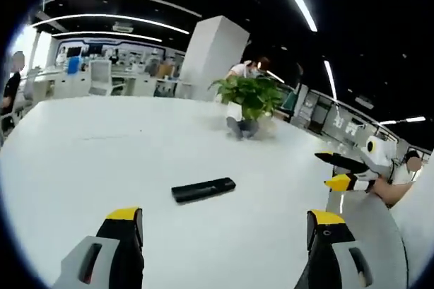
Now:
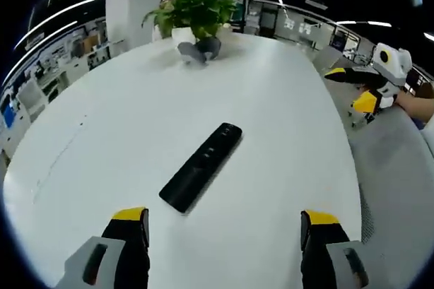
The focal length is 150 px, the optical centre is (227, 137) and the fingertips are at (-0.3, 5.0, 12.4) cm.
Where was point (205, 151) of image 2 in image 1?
[208, 184]
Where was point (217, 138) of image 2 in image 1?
[219, 183]
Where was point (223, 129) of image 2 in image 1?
[226, 181]
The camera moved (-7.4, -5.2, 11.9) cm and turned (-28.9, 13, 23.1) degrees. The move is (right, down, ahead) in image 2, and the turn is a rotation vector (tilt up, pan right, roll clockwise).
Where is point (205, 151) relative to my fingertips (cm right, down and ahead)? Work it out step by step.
Match in image 1: (208, 184)
Lens distortion: too large to triangulate
Depth by eye ~ 20.2 cm
Right of the camera = (x - centre x) * depth / focal length = (205 - 227) * 20.2 / 150 = -3.0 cm
Down from the camera = (y - centre y) * depth / focal length = (151 - 137) * 20.2 / 150 = 1.9 cm
From the fingertips = (right, down, depth) - fingertips = (-3.0, 1.9, 20.2) - (-0.3, 5.0, 12.4) = (-2.7, -3.1, 7.8) cm
Between the fingers? no
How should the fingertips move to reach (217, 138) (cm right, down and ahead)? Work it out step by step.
Match in image 1: (219, 183)
Lens distortion: small
With the camera's turn undone = (219, 183) rotated by (28.9, -13, -23.1) degrees = (188, 114)
Disparity in x = 188 - 217 = -29 px
Pixels from centre = 188 - 227 = -39 px
Depth = (focal length * move right - pixels from centre * move ahead) / disparity = (150 * (-7.4) - (-39) * 11.9) / (-29) = (-1110 - (-464.1)) / (-29) = -645.9 / (-29) = 22.3 cm
Right of the camera = (x - centre x) * depth / focal length = (217 - 227) * 22.3 / 150 = -1.5 cm
Down from the camera = (y - centre y) * depth / focal length = (138 - 137) * 22.3 / 150 = 0.1 cm
From the fingertips = (right, down, depth) - fingertips = (-1.5, 0.1, 22.3) - (-0.3, 5.0, 12.4) = (-1.2, -4.9, 9.9) cm
Between the fingers? no
